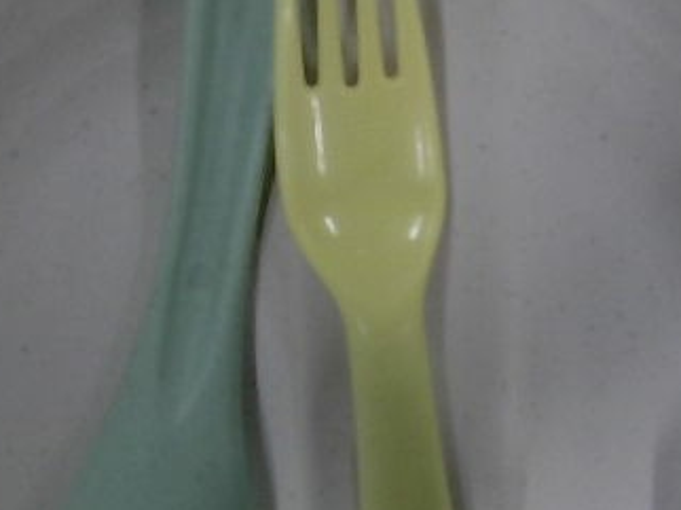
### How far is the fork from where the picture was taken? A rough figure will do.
approx. 15 cm

